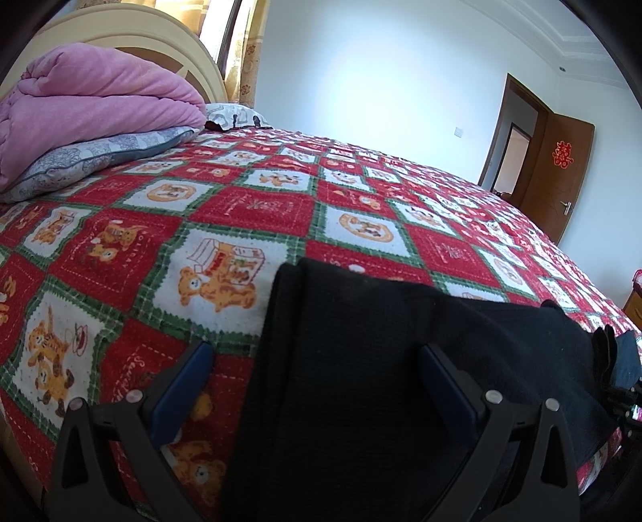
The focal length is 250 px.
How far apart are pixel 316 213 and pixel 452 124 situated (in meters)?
2.56

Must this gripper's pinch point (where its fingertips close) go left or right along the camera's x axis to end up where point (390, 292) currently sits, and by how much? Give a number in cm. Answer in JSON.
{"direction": "right", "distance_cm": 3.7}

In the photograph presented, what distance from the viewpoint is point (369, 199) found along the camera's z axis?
0.993 ft

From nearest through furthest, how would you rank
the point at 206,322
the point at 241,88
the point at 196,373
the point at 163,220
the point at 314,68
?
the point at 196,373
the point at 206,322
the point at 163,220
the point at 241,88
the point at 314,68

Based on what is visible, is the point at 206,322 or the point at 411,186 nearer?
the point at 206,322

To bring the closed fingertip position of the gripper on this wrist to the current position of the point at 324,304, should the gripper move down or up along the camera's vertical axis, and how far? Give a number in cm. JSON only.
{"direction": "up", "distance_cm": 2.3}

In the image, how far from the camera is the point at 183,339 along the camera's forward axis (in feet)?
0.33

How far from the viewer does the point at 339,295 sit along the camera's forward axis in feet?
0.34

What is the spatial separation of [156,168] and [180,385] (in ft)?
1.06

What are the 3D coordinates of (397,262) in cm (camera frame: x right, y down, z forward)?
(6.5, -0.9, 18.2)

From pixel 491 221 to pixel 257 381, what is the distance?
648 mm

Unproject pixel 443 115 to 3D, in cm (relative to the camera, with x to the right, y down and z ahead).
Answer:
(128.1, -155.7, 179.1)

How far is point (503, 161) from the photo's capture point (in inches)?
125.41

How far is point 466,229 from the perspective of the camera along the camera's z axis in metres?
0.34

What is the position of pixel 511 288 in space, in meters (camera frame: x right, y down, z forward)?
(0.208, 0.015, 0.196)

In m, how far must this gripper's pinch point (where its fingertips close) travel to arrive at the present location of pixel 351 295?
0.04

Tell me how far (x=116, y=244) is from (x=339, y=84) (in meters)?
2.36

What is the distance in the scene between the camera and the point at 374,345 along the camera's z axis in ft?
0.30

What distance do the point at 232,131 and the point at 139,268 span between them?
841 millimetres

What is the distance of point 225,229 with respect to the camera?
0.558 feet

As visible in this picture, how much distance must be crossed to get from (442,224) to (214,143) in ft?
1.67

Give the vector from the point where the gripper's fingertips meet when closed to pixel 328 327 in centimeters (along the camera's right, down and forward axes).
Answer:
(0.6, -1.4, -3.7)

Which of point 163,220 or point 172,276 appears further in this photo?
point 163,220

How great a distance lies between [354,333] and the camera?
0.09 m

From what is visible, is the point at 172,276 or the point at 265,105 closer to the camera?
the point at 172,276

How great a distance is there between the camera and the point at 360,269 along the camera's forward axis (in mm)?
162

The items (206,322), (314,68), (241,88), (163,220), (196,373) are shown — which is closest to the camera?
(196,373)
